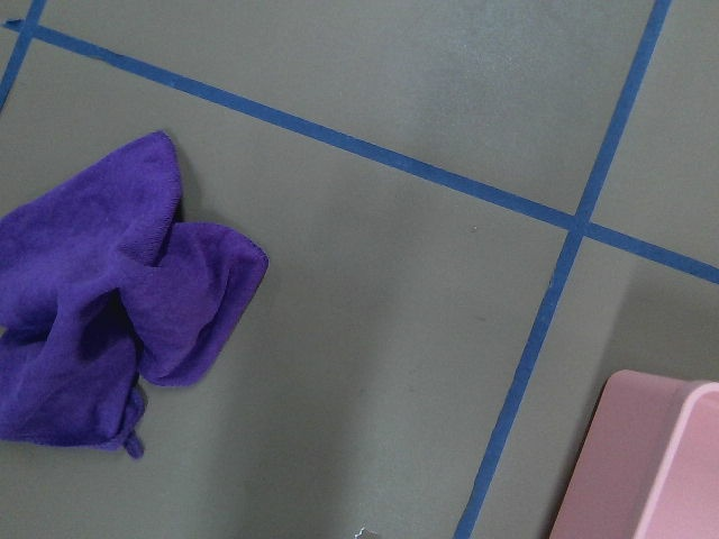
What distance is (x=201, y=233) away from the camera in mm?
329

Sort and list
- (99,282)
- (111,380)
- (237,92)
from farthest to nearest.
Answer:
(237,92)
(111,380)
(99,282)

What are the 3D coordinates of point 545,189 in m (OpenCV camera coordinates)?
(0.120, -0.051, 0.339)

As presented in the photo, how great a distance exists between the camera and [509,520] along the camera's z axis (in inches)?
13.14

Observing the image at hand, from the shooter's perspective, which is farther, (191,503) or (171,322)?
(191,503)

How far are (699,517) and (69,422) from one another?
40.5cm

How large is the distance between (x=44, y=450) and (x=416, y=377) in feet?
0.845

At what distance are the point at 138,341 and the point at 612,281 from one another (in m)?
0.307

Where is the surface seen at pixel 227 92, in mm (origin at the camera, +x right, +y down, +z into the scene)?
(-91, -120, 354)

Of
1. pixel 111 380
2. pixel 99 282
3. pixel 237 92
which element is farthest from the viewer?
pixel 237 92

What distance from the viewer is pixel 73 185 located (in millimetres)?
341

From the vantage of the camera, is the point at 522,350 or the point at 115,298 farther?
the point at 522,350

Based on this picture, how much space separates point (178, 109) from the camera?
1.169ft

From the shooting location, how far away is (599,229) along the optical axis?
337mm

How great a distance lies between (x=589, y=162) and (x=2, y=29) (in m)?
0.416

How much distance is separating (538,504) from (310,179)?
0.849 ft

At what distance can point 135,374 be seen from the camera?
0.344m

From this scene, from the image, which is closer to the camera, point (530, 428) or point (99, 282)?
point (99, 282)

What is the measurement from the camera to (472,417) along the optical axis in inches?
13.28

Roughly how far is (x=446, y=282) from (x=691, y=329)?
6.22 inches

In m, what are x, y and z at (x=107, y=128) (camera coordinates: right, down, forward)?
(-0.176, -0.097, 0.359)

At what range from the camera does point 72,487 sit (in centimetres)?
35.1

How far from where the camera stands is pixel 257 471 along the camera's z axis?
34.4 cm
